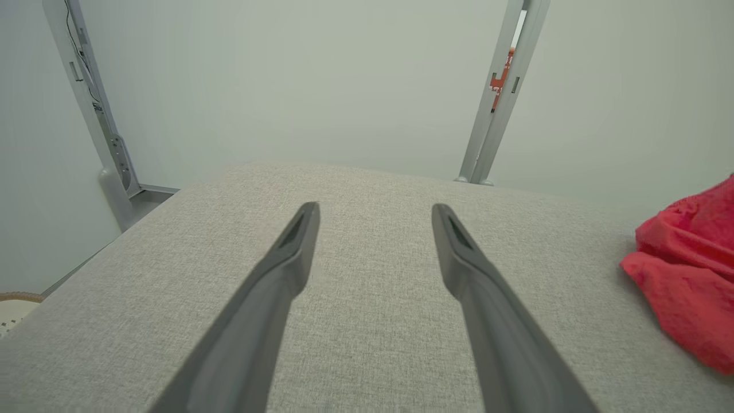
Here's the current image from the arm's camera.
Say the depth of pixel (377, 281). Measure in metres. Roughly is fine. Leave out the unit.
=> 0.24
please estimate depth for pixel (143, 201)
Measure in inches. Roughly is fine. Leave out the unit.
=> 34
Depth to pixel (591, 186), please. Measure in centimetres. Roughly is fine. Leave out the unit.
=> 73
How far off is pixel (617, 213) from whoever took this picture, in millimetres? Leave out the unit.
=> 404
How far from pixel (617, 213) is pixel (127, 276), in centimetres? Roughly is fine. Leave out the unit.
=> 61
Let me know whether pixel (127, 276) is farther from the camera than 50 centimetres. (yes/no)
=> No.
